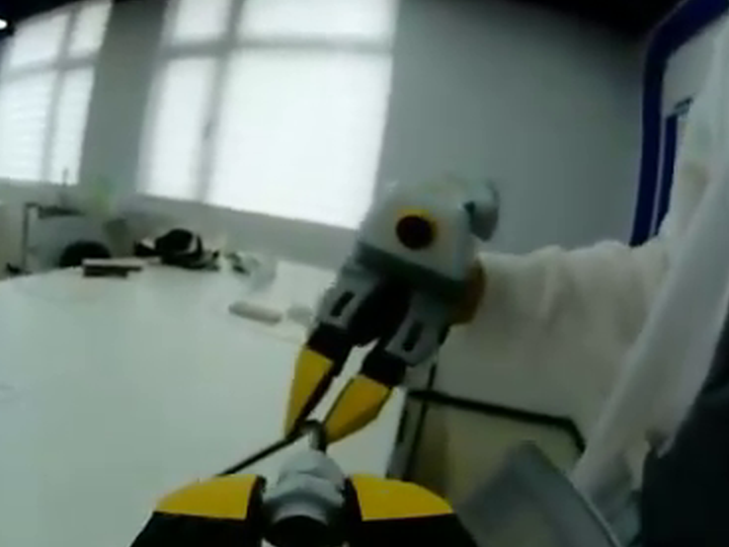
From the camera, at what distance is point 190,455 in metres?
0.494

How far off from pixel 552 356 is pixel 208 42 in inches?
112.34

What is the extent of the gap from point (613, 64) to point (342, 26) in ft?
5.676

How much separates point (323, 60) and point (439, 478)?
2.398 meters

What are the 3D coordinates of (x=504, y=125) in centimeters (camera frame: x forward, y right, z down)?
(223.0, 83.4, -84.9)

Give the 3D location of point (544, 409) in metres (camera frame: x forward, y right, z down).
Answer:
(2.431, 1.188, 0.856)

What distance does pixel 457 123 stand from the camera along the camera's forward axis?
2268 mm

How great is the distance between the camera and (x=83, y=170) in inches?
102.12

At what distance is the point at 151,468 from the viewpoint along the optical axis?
0.441 meters

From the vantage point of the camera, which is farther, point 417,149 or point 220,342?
point 417,149

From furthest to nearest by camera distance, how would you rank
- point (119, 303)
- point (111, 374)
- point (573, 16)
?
point (573, 16)
point (119, 303)
point (111, 374)

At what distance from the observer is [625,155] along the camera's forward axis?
2129 millimetres

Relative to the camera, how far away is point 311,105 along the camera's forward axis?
235.8 centimetres

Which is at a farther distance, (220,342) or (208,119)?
(208,119)

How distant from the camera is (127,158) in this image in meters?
2.542

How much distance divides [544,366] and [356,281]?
19.3cm

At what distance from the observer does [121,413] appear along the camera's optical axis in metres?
0.534

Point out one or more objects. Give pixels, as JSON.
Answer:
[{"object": "cable gland", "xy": [305, 476]}]
